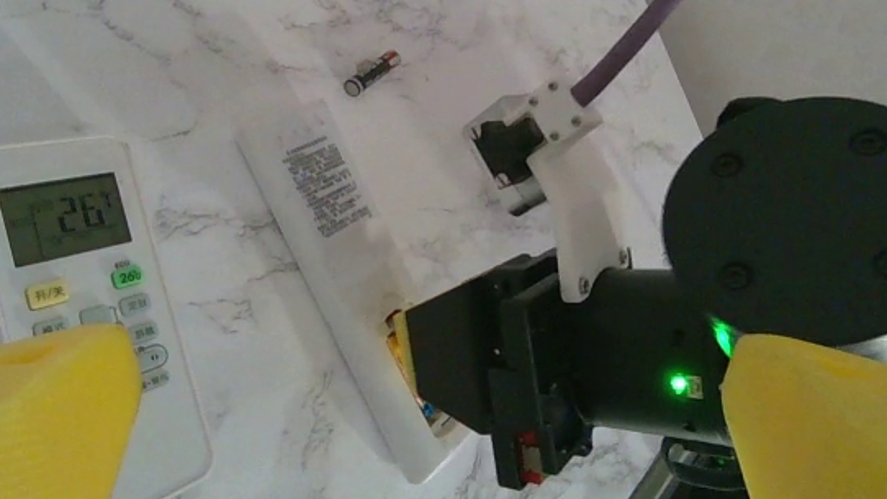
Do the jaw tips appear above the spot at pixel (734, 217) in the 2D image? no
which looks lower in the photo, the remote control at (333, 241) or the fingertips the fingertips
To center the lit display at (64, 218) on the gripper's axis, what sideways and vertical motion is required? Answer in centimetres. left: 12.8, then down: 5.2
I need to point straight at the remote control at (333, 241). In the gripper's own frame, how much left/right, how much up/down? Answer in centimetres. left: 4.6, then down: 10.0
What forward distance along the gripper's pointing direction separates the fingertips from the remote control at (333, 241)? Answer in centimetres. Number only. 16.5
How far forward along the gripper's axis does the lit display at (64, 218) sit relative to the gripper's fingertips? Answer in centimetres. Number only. 11.1
